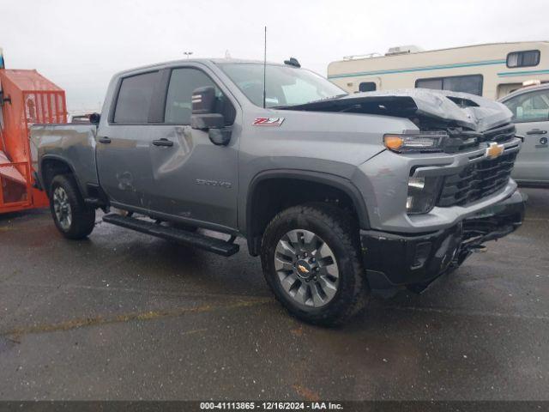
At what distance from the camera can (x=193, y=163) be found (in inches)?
144

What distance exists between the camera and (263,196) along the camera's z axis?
10.9ft

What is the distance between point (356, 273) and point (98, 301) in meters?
2.21

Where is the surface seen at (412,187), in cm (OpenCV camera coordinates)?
(80, -11, 261)

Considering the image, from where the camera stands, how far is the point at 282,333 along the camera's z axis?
3148mm

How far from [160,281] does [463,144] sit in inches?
112

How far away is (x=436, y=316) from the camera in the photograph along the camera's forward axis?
3.36 metres

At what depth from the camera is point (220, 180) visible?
3506 mm

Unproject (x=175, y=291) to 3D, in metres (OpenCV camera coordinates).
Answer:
(-0.87, 0.75, 3.96)

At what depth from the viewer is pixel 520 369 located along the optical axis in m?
2.66

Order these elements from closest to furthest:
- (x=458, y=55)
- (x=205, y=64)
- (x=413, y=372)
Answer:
(x=413, y=372), (x=205, y=64), (x=458, y=55)

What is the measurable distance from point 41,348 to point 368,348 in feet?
7.17

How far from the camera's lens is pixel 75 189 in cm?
525

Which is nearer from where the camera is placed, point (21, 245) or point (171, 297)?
point (171, 297)

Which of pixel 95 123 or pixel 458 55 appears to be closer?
pixel 95 123

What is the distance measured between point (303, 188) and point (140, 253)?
260 cm

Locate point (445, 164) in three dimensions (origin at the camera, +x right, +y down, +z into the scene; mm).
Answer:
(1009, -245, 2645)

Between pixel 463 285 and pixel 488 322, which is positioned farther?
pixel 463 285

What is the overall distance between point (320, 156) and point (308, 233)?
0.53 m

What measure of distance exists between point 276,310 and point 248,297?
0.36 metres

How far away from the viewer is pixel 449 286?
3.89m

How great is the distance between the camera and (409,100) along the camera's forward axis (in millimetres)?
2723

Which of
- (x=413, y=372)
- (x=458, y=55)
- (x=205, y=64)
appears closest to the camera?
(x=413, y=372)
